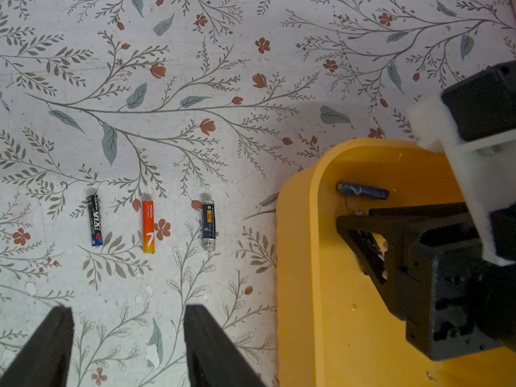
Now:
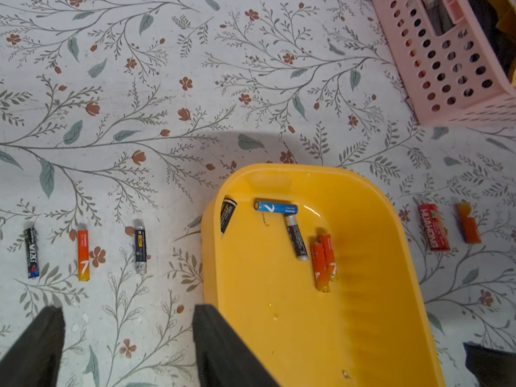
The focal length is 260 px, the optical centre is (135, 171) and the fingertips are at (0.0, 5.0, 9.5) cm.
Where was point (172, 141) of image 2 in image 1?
[245, 111]
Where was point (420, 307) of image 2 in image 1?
out of view
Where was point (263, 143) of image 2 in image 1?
[349, 118]
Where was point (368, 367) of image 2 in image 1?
[459, 371]
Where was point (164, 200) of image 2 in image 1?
[235, 174]
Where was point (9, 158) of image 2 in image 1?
[71, 120]
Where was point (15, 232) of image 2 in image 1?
[78, 198]
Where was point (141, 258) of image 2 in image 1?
[210, 234]
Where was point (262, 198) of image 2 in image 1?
[349, 180]
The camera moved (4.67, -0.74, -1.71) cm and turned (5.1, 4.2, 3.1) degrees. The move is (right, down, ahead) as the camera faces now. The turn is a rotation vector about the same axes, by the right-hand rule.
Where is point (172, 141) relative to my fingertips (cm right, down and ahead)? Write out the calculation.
Match in image 1: (245, 111)
Lens distortion: small
Without the rotation = (245, 111) rotated by (-5.1, -4.2, -3.1) degrees = (219, 131)
Disparity in x = 219 - 172 = 47 px
Pixels from centre = 219 - 135 = 84 px
Depth = (focal length * move right - pixels from centre * move ahead) / disparity = (260 * 4.67 - 84 * (-1.71)) / 47 = (1214.2 - (-143.64)) / 47 = 1357.84 / 47 = 28.9 cm
Right of the camera ~ 4.1 cm
Down from the camera ~ -3.1 cm
From the fingertips = (right, down, depth) - fingertips = (4.1, -3.1, 28.9) - (0.0, 5.0, 9.5) = (4.1, -8.1, 19.4) cm
Would the fingertips close on that exact spot? no
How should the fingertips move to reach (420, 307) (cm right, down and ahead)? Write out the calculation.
Match in image 1: out of view, so can't triangulate
Depth ~ 19.7 cm
Right of the camera ~ 21.7 cm
Down from the camera ~ 9.6 cm
From the fingertips = (right, down, depth) - fingertips = (21.7, 9.6, 19.7) - (0.0, 5.0, 9.5) = (21.7, 4.6, 10.2) cm
Would the fingertips close on that exact spot? no
